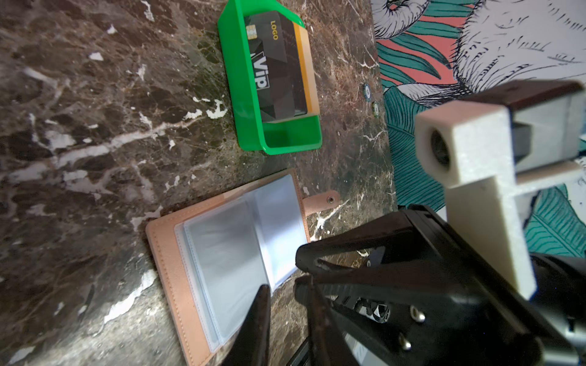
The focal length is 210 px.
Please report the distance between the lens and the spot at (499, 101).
The spot at (499, 101) sits about 8.0cm away.

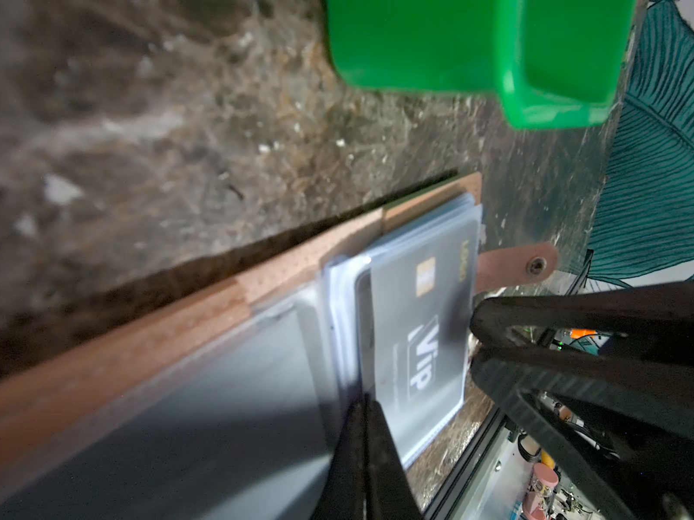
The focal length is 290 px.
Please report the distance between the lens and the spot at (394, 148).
The spot at (394, 148) sits about 8.4cm away.

